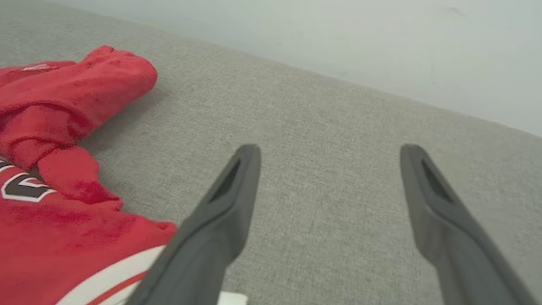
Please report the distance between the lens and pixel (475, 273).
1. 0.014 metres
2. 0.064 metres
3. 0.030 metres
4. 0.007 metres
2
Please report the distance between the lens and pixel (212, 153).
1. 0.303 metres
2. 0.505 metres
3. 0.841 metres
1
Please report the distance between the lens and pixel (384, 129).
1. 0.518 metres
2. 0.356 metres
2
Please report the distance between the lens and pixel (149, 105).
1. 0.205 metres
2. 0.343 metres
2
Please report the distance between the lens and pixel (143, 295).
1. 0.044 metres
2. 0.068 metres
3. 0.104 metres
2
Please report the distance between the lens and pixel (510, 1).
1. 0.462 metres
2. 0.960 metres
1
